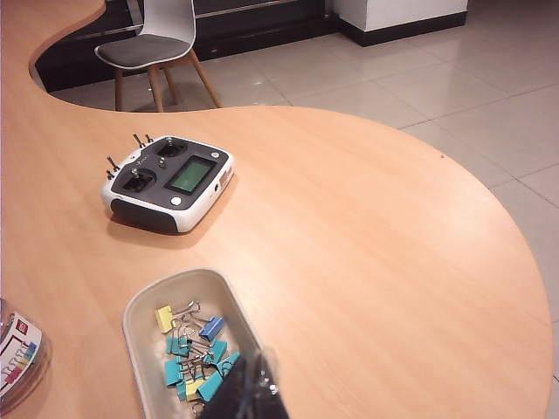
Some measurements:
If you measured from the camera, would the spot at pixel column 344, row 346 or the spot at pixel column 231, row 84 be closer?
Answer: the spot at pixel column 344, row 346
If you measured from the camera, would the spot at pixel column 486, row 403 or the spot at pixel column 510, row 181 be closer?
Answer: the spot at pixel column 486, row 403
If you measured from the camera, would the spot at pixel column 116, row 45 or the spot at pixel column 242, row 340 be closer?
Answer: the spot at pixel column 242, row 340
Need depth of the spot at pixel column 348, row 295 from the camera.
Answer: 46.6 cm
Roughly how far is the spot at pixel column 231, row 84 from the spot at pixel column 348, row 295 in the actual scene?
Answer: 257.3 cm
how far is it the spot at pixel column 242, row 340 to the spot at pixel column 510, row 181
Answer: 180.3 cm
